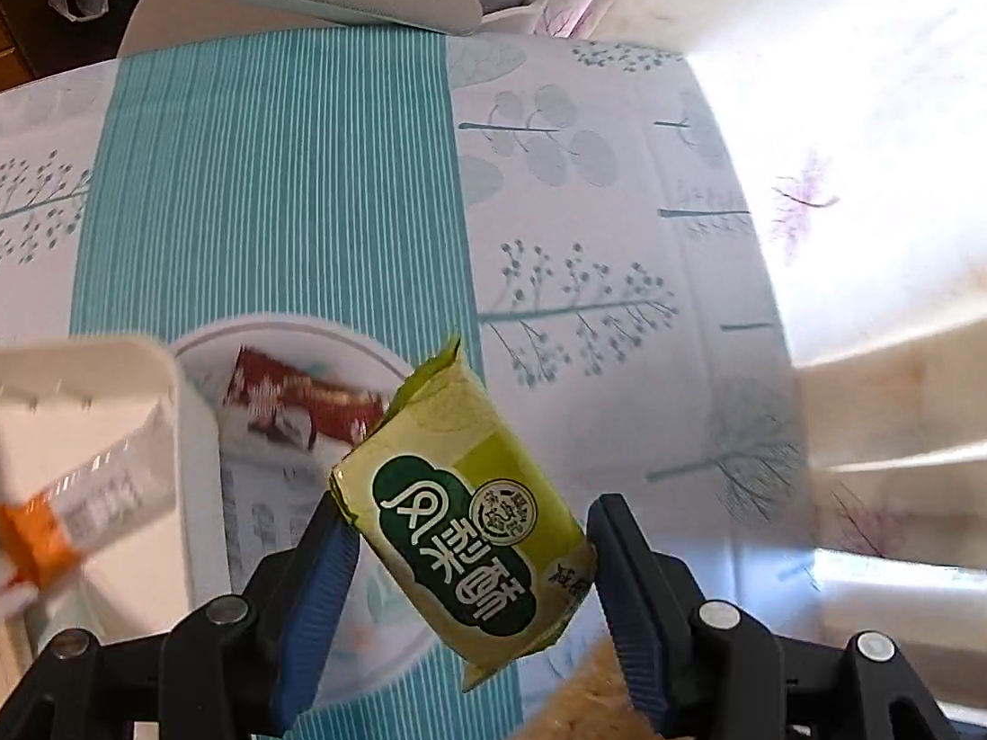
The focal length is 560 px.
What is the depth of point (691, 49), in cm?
38.0
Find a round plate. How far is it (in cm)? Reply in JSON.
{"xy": [326, 343], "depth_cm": 28.4}
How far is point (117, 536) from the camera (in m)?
0.233
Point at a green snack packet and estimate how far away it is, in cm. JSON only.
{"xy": [466, 523], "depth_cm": 10.2}
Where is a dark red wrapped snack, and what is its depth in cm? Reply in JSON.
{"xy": [299, 402], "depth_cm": 25.9}
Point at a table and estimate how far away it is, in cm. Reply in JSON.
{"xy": [290, 191], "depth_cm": 29.8}
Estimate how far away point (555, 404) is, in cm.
30.2
